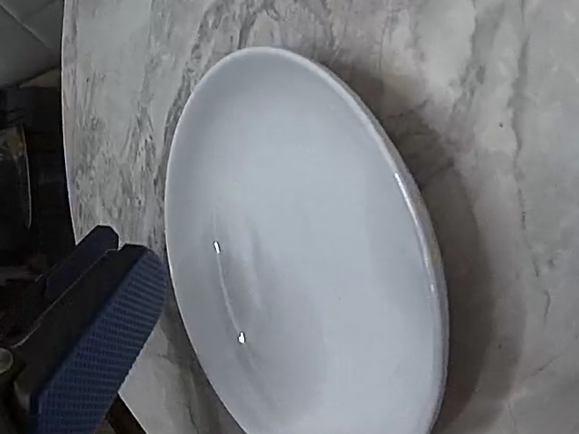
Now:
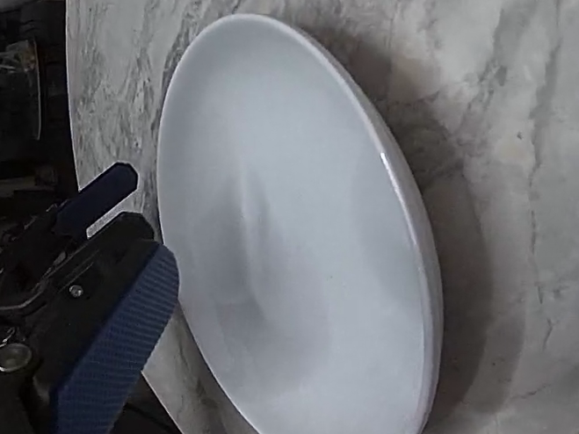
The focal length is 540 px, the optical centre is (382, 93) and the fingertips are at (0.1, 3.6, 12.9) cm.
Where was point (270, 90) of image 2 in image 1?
[274, 118]
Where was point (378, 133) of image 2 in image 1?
[382, 138]
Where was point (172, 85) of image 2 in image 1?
[178, 130]
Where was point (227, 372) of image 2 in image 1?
[242, 407]
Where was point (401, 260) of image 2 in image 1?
[407, 259]
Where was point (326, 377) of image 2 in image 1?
[340, 392]
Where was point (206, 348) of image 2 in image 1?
[222, 388]
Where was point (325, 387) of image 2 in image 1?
[340, 402]
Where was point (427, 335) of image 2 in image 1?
[436, 328]
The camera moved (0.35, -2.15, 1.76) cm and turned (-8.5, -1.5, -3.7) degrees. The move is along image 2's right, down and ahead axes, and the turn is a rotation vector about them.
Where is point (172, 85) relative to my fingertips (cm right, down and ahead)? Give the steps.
In image 1: (178, 130)
Lens distortion: small
With the camera's turn undone = (178, 130) rotated by (8.5, 1.5, 3.7) degrees = (194, 37)
Shift in y = 37 − 85 = -48 px
Pixels from centre = 37 − 93 = -56 px
Depth = (focal length × move down − pixels from centre × move ahead) / shift = (540 × (-2.15) − (-56) × 1.76) / (-48) = (-1161 − (-98.56)) / (-48) = -1062.44 / (-48) = 22.1 cm
Right of the camera ≈ -9.1 cm
Down from the camera ≈ -0.3 cm
From the fingertips = (right, down, depth) − fingertips = (-9.1, -0.3, 22.1) − (0.1, 3.6, 12.9) = (-9.2, -3.9, 9.2) cm
Would closing now pinch that exact spot? no
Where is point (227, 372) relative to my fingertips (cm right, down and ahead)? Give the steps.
In image 1: (242, 407)
Lens distortion: too large to triangulate
Depth by eye ≈ 21.8 cm
Right of the camera ≈ -7.2 cm
Down from the camera ≈ 12.9 cm
From the fingertips = (right, down, depth) − fingertips = (-7.2, 12.9, 21.8) − (0.1, 3.6, 12.9) = (-7.3, 9.3, 8.9) cm
Would closing now pinch that exact spot? no
